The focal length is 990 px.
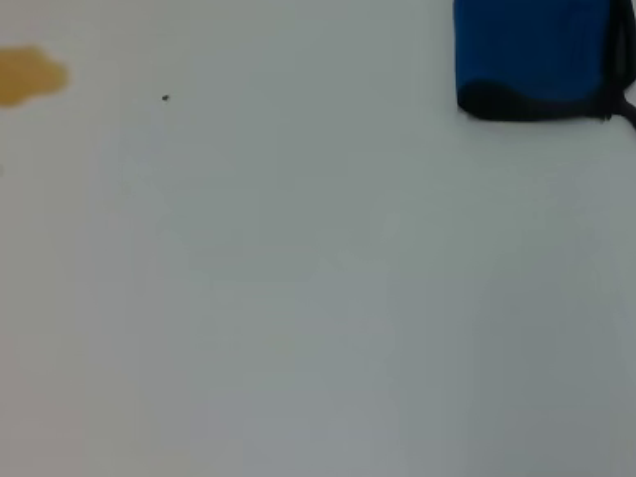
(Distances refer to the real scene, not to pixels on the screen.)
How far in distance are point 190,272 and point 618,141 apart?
0.830 feet

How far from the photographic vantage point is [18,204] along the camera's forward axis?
56.4 centimetres

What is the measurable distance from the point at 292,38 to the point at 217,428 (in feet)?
0.821

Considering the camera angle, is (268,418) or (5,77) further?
(5,77)

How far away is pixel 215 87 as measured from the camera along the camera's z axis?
0.597 metres

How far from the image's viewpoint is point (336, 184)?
55.9 cm

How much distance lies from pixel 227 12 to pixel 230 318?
212 mm

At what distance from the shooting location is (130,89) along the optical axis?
1.968 ft

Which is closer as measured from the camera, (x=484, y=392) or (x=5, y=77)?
(x=484, y=392)

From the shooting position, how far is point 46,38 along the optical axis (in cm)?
62.3

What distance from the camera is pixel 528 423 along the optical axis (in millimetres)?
484

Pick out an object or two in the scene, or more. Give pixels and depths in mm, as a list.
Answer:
- blue rag [540, 36]: 587 mm

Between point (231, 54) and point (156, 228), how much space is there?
0.127 m

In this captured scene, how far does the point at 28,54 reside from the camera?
616mm

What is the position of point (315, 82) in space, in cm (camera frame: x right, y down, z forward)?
(-0.2, -9.3, 59.6)

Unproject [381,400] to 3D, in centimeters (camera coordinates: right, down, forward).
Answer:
(3.1, 8.0, 49.4)

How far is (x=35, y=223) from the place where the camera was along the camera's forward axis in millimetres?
556

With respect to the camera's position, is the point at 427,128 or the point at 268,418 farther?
the point at 427,128
